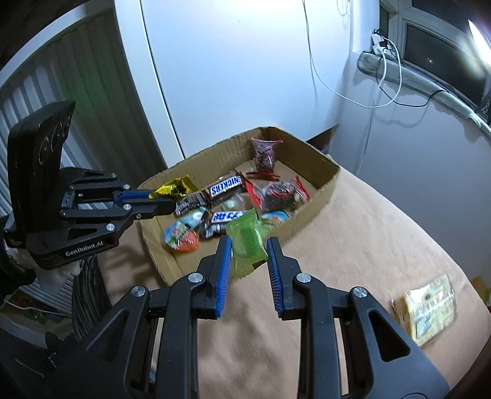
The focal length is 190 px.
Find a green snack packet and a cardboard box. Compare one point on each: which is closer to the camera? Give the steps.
Green snack packet: at (248, 247), depth: about 12.2 cm
Cardboard box: at (297, 157), depth: about 30.5 cm
Compare the depths: 12.2 < 30.5
Closer to the camera: green snack packet
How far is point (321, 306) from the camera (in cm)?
5.7
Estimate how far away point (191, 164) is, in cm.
29.2
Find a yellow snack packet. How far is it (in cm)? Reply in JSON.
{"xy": [178, 187], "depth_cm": 17.7}
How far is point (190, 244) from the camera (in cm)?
24.3
